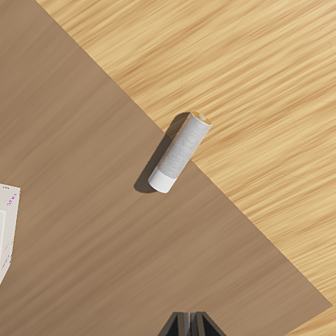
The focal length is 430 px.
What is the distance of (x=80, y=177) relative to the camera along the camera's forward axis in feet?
0.877

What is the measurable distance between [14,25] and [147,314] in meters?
0.213

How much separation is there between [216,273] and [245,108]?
121 mm

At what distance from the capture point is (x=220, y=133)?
0.256 metres

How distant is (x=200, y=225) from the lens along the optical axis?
284 mm

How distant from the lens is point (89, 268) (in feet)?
0.979

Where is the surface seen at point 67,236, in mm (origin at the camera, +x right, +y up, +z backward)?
(-67, -45, -287)

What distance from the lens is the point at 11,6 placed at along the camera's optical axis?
0.733ft

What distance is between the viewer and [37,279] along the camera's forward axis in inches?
11.91

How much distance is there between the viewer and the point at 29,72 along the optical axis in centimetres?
23.9

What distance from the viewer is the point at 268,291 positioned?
30.9cm

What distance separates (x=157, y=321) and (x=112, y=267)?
0.192 feet

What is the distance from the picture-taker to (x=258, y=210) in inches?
11.01

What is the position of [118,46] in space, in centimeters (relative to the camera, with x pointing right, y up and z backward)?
(-2.7, 6.5, -23.3)

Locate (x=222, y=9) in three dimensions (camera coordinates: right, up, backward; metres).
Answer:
(0.029, 0.083, -0.225)

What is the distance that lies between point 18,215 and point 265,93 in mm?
171
